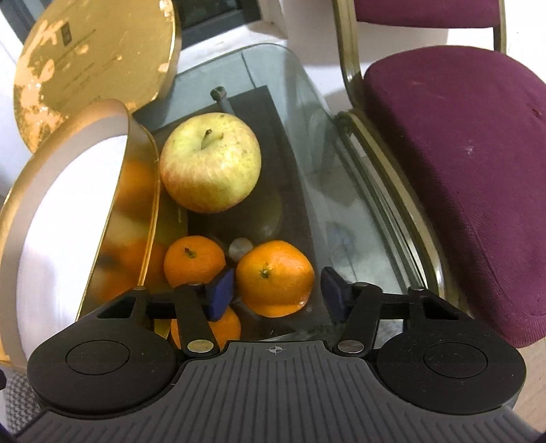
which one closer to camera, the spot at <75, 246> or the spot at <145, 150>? the spot at <145, 150>
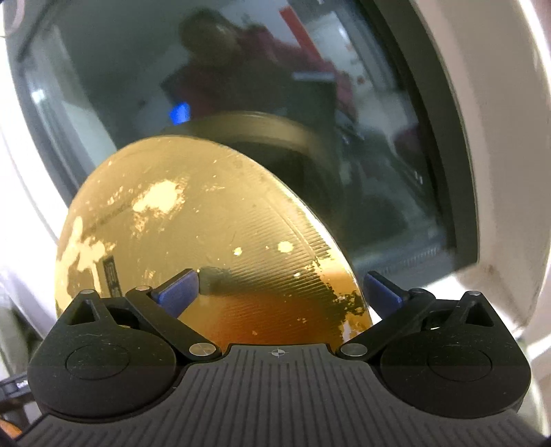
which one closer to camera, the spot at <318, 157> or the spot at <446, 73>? the spot at <446, 73>
